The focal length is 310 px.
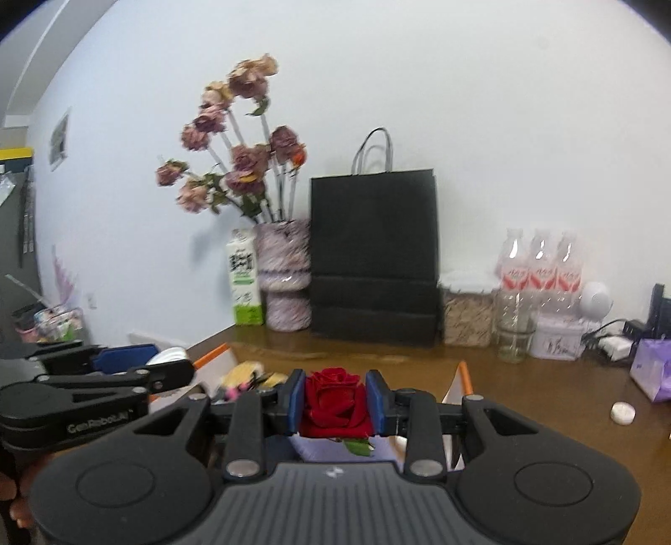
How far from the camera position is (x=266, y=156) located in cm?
53.2

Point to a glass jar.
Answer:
(514, 336)

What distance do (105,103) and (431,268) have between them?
157.7cm

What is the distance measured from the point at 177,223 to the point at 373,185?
687 mm

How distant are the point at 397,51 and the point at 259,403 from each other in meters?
0.766

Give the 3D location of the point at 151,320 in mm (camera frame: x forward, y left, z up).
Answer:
(1080, 736, -67)

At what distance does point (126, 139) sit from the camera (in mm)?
910

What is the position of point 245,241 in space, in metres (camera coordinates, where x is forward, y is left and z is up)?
(0.705, 0.215, 0.146)

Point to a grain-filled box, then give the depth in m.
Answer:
(468, 319), 0.545 m

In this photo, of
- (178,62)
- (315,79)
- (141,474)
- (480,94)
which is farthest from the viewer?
(178,62)

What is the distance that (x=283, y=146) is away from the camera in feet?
1.682

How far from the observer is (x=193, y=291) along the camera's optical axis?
3.089ft

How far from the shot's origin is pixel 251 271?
28.20 inches

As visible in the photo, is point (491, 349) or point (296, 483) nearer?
point (296, 483)

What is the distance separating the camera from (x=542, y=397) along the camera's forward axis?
36.5cm

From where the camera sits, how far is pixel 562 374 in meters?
0.413

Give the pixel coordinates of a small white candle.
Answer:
[623,413]

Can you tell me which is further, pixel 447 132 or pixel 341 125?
pixel 341 125

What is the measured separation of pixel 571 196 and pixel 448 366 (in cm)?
48.4

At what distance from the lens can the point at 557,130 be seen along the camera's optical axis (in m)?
0.459
